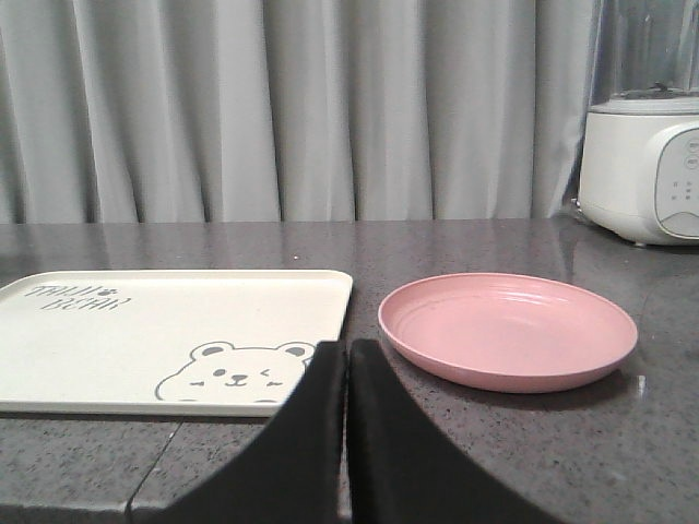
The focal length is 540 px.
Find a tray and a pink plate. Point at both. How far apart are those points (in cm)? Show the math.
Tray: at (158, 343), depth ≈ 46.4 cm
Pink plate: at (496, 332), depth ≈ 45.4 cm
Gap across the image ≈ 28.5 cm
Depth gap = 46.4 - 45.4 = 1.0 cm
Straight-line distance = sqrt(gap across the image^2 + depth gap^2) = sqrt(28.5^2 + 1.0^2) = 28.5 cm
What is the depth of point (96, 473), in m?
0.32
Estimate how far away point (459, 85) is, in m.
0.84
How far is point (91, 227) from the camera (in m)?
0.91
